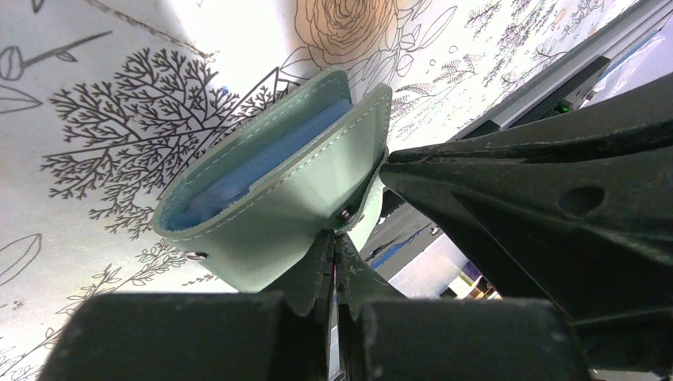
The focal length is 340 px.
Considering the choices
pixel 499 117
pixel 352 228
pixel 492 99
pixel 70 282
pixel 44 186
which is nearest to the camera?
pixel 44 186

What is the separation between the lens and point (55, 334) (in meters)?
0.102

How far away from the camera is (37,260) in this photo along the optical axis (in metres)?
0.084

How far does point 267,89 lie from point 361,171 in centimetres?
4.8

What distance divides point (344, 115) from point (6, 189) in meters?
0.082

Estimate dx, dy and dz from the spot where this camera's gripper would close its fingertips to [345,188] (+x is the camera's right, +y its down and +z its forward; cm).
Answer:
(0.5, -2.1, -2.2)

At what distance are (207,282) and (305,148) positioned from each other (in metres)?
0.074

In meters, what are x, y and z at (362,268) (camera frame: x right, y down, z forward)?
(0.007, 0.021, 0.098)

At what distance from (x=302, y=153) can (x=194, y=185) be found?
0.032 m

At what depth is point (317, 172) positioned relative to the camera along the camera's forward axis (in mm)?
108

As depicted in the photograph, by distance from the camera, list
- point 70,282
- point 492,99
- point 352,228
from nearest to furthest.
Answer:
point 70,282, point 352,228, point 492,99

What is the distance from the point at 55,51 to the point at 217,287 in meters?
0.106

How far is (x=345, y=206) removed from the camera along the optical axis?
13.6cm

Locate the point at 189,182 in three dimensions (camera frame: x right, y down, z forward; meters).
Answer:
(-0.041, -0.003, 0.095)

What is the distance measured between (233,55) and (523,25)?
0.164m

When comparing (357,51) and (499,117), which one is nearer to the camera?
(357,51)

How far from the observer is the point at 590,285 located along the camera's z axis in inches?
3.61

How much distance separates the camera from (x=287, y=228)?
0.381ft

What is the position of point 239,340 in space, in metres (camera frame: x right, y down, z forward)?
(-0.009, 0.013, 0.031)

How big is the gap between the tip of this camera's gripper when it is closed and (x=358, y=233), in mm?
15

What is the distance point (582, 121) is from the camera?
0.276ft

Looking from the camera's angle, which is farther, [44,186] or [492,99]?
[492,99]

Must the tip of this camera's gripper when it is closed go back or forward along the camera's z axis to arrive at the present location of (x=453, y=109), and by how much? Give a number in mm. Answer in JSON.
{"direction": "forward", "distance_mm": 37}

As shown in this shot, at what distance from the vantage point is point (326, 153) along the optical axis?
0.345 feet

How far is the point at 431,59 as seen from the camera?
0.462ft

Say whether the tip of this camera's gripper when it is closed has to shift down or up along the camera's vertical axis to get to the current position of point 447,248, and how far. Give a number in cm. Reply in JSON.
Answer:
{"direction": "down", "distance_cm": 4.8}
